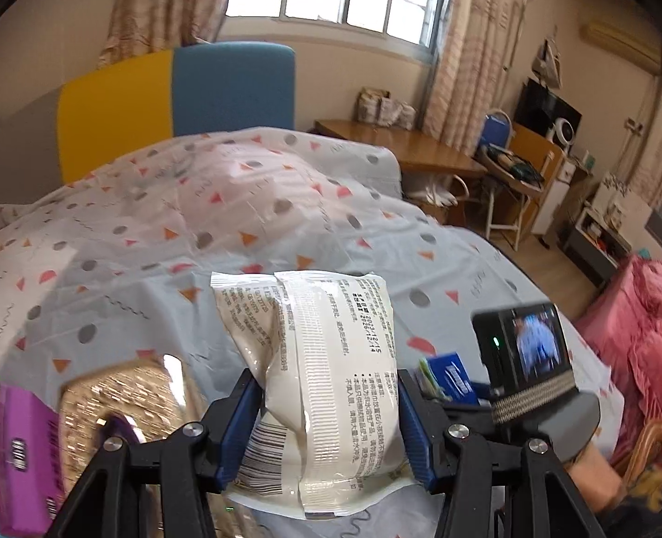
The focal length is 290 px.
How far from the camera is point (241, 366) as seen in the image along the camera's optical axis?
0.899 feet

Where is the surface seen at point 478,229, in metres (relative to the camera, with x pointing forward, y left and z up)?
(1.574, -0.905, 0.262)

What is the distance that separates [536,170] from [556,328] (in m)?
1.894

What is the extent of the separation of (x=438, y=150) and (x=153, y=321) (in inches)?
44.30

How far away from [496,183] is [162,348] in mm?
1683

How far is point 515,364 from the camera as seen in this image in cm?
14.6

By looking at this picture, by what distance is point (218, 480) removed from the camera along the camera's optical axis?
54mm

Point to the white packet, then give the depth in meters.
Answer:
(322, 383), 0.093 meters

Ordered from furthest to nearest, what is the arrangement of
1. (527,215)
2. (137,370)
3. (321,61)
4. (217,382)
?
(527,215)
(321,61)
(217,382)
(137,370)

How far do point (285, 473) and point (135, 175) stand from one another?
75.4 cm

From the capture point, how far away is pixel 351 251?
0.442 m

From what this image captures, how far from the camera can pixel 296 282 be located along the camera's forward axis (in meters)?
0.117

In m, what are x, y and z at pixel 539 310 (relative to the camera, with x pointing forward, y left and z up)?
(0.174, -0.161, -0.027)

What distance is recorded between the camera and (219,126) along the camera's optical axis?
713 millimetres

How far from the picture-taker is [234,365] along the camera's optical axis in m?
0.274

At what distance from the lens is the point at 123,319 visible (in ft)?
0.936

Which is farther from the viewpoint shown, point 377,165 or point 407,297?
point 377,165

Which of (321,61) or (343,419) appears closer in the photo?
(343,419)
